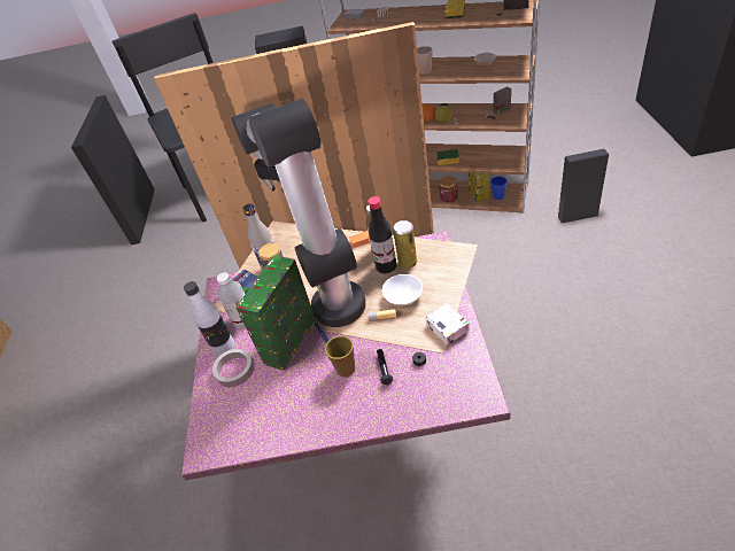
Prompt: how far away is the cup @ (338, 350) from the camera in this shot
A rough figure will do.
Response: 1.3 m

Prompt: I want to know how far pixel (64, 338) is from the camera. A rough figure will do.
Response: 2.5 m

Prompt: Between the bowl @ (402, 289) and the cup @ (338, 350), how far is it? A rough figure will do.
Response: 0.3 m

